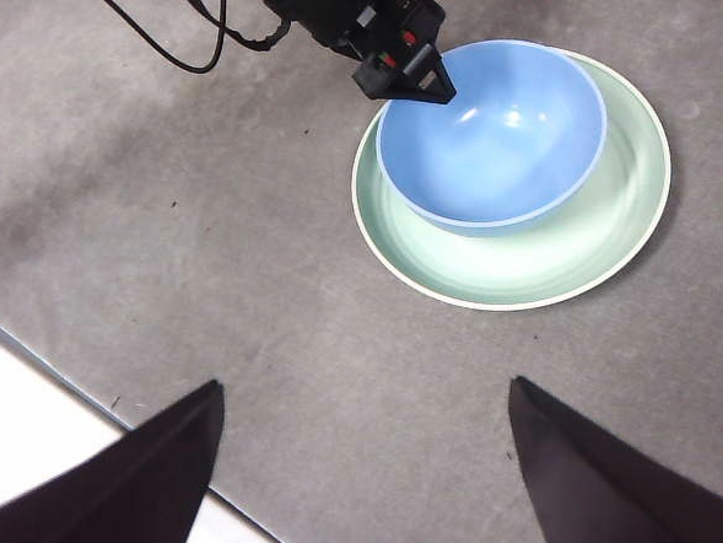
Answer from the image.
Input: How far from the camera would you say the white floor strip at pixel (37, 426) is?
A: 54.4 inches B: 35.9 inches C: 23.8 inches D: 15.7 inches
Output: D
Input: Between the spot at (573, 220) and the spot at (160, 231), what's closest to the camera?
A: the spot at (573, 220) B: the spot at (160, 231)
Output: A
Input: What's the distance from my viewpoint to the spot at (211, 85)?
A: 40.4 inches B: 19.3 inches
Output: B
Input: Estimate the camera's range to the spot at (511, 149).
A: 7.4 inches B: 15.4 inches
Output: B
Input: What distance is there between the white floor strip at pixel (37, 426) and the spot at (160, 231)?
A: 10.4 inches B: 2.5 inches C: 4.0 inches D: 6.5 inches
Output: D
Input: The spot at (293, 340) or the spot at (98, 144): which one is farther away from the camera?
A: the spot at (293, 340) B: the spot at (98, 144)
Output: B
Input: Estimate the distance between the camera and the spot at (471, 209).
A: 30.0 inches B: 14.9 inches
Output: B
